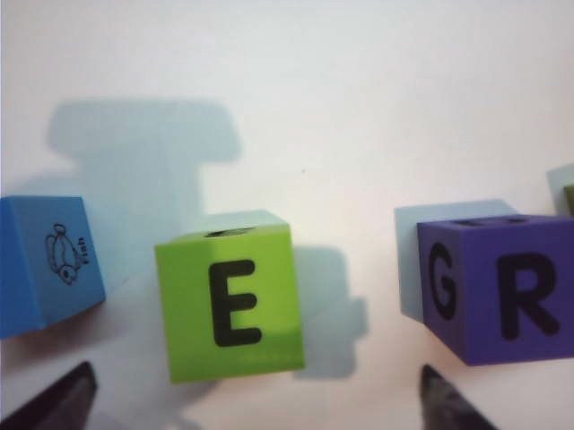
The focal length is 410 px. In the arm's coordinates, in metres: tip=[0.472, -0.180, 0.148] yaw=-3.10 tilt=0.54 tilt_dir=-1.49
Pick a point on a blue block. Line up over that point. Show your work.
Blue block: at (50, 278)
Going straight down, the gripper lands at: (272, 325)
Gap right in the picture ≈ -0.086 m
Gap up in the picture ≈ 0.014 m
Picture right, in the arm's axes = (cos(yaw), sin(yaw)) = (cos(-3.10), sin(-3.10)) = (-0.999, -0.042)
Picture up, in the arm's axes = (-sin(yaw), cos(yaw)) = (0.042, -0.999)
Move = gap right × picture right + gap up × picture up = -0.086 × (-0.999, -0.042) + 0.014 × (0.042, -0.999) = (0.087, -0.010) m
New position = tip + move = (0.472, -0.180) + (0.087, -0.010) = (0.559, -0.190) m
Distance to move = √(0.087² + (-0.010)²) = 0.088 m
Lined up to begin with (within 0.02 m)? 0.088 ≥ 0.02, so no
